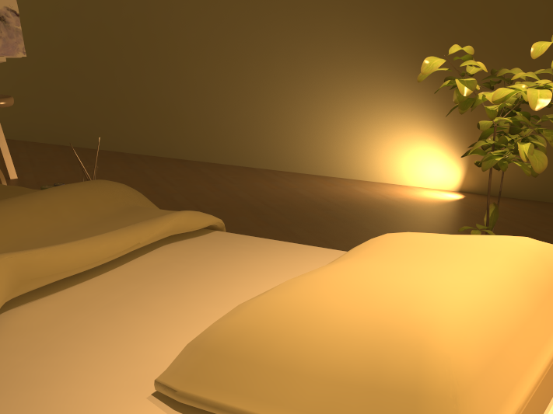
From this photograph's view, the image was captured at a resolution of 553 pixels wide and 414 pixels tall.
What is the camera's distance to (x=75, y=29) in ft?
17.4

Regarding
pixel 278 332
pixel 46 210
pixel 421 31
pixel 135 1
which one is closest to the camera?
pixel 278 332

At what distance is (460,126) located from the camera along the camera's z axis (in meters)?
4.34

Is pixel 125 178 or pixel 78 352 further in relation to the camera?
pixel 125 178

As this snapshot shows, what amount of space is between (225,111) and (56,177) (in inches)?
51.1

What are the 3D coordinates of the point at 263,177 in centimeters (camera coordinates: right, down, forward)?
(-9, -20, 462)

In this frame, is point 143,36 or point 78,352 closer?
point 78,352

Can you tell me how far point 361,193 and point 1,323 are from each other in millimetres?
3218

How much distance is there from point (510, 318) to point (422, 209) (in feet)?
9.68

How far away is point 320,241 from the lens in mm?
3193

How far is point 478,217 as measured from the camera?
3.79 meters

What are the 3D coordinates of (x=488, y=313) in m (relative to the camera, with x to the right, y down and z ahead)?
(0.29, 0.15, 0.96)

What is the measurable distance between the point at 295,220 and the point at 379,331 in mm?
2639

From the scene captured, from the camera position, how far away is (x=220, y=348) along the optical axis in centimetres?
98

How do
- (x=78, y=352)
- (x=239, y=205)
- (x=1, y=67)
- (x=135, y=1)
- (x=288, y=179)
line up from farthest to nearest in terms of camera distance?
(x=1, y=67), (x=135, y=1), (x=288, y=179), (x=239, y=205), (x=78, y=352)

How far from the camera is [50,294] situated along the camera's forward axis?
4.52ft

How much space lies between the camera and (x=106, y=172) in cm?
455

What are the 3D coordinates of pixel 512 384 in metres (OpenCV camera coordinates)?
(0.31, 0.24, 0.92)

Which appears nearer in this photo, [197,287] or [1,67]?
[197,287]

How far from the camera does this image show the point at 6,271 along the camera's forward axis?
1218 millimetres

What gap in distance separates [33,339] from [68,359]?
0.11 m

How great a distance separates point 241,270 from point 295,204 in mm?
2329

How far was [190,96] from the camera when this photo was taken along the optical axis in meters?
5.03
